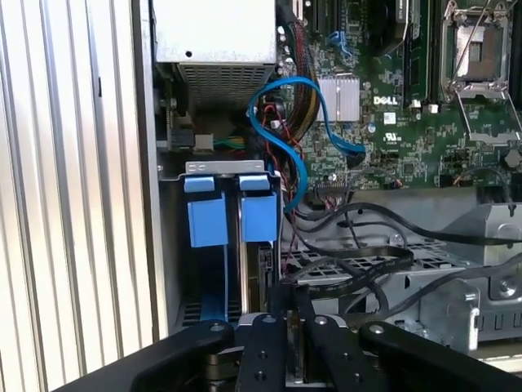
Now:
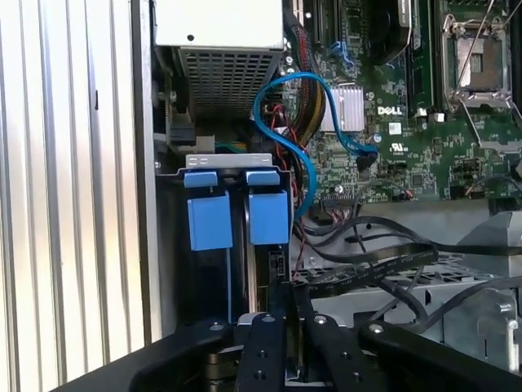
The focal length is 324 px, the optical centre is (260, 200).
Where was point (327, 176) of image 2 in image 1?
[322, 165]
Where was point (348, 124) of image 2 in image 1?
[344, 114]
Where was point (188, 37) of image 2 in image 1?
[187, 53]
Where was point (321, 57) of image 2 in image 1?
[320, 46]
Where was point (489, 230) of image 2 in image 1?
[470, 221]
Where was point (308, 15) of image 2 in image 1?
[308, 3]
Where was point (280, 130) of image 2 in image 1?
[276, 123]
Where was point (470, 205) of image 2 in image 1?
[458, 192]
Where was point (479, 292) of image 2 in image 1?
[450, 281]
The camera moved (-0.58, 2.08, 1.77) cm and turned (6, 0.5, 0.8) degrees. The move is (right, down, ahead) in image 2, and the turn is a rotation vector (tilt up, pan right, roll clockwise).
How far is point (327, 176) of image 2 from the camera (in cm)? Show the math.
In image 1: (322, 165)
Lens distortion: small
With the camera's turn undone = (322, 165) rotated by (-6, -0.5, -0.8) degrees = (318, 198)
Parallax in y = 198 - 176 = 22 px
Pixels from centre = 198 - 200 = -2 px
Depth = (focal length × move down - pixels from centre × move ahead) / parallax = (324 × 2.08 - (-2) × 1.77) / 22 = (673.92 - (-3.54)) / 22 = 677.46 / 22 = 30.8 cm
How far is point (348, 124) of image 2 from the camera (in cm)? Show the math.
In image 1: (344, 114)
Lens distortion: small
With the camera's turn undone = (344, 114) rotated by (-6, -0.5, -0.8) degrees = (338, 149)
Parallax in y = 149 - 124 = 25 px
Pixels from centre = 149 - 200 = -51 px
Depth = (focal length × move down - pixels from centre × move ahead) / parallax = (324 × 2.08 - (-51) × 1.77) / 25 = (673.92 - (-90.27)) / 25 = 764.19 / 25 = 30.6 cm
